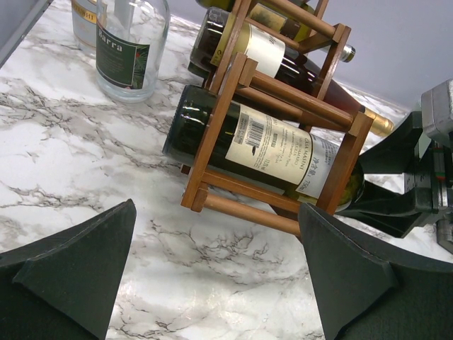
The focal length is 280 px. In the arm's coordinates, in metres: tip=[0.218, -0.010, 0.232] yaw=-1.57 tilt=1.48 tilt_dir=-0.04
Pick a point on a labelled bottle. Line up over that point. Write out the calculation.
Labelled bottle: pixel (132, 26)
Spot straight below the gripper: (151, 290)
Offset right in the picture ≈ -0.087 m
Offset up in the picture ≈ 0.276 m
Picture right, in the arm's axes = (cos(yaw), sin(yaw)) = (cos(-1.57), sin(-1.57)) = (0.001, -1.000)
Picture up, in the arm's axes = (-sin(yaw), cos(yaw)) = (1.000, 0.001)
Move = offset right · picture right + offset up · picture up = -0.087 · (0.001, -1.000) + 0.276 · (1.000, 0.001) = (0.276, 0.087) m
Target = tip + move = (0.218, -0.010) + (0.276, 0.087) = (0.494, 0.077) m
Distance to move = √(0.276² + 0.087²) = 0.289 m
Lined up before the move (within 0.02 m)? 0.289 ≥ 0.02, so no
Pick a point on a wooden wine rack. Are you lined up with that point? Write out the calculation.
Wooden wine rack: pixel (236, 76)
Spot straight below the gripper: (151, 290)
Offset right in the picture ≈ 0.010 m
Offset up in the picture ≈ 0.107 m
Picture right, in the arm's axes = (cos(yaw), sin(yaw)) = (cos(-1.57), sin(-1.57)) = (0.001, -1.000)
Picture up, in the arm's axes = (-sin(yaw), cos(yaw)) = (1.000, 0.001)
Move = offset right · picture right + offset up · picture up = 0.010 · (0.001, -1.000) + 0.107 · (1.000, 0.001) = (0.107, -0.010) m
Target = tip + move = (0.218, -0.010) + (0.107, -0.010) = (0.325, -0.020) m
Distance to move = √(0.107² + (-0.010)²) = 0.107 m
Lined up (within 0.02 m)? 0.107 ≥ 0.02, so no
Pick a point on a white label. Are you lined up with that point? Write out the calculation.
White label: pixel (265, 49)
Spot straight below the gripper: (151, 290)
Offset right in the picture ≈ 0.070 m
Offset up in the picture ≈ 0.246 m
Picture right, in the arm's axes = (cos(yaw), sin(yaw)) = (cos(-1.57), sin(-1.57)) = (0.001, -1.000)
Picture up, in the arm's axes = (-sin(yaw), cos(yaw)) = (1.000, 0.001)
Move = offset right · picture right + offset up · picture up = 0.070 · (0.001, -1.000) + 0.246 · (1.000, 0.001) = (0.246, -0.070) m
Target = tip + move = (0.218, -0.010) + (0.246, -0.070) = (0.464, -0.080) m
Distance to move = √(0.246² + (-0.070)²) = 0.256 m
Lined up (within 0.02 m)? 0.256 ≥ 0.02, so no
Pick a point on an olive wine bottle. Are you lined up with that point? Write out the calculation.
Olive wine bottle: pixel (258, 148)
Spot straight below the gripper: (151, 290)
Offset right in the picture ≈ 0.054 m
Offset up in the picture ≈ 0.091 m
Picture right, in the arm's axes = (cos(yaw), sin(yaw)) = (cos(-1.57), sin(-1.57)) = (0.001, -1.000)
Picture up, in the arm's axes = (-sin(yaw), cos(yaw)) = (1.000, 0.001)
Move = offset right · picture right + offset up · picture up = 0.054 · (0.001, -1.000) + 0.091 · (1.000, 0.001) = (0.091, -0.054) m
Target = tip + move = (0.218, -0.010) + (0.091, -0.054) = (0.309, -0.064) m
Distance to move = √(0.091² + (-0.054)²) = 0.106 m
Lined up (within 0.02 m)? 0.106 ≥ 0.02, so no
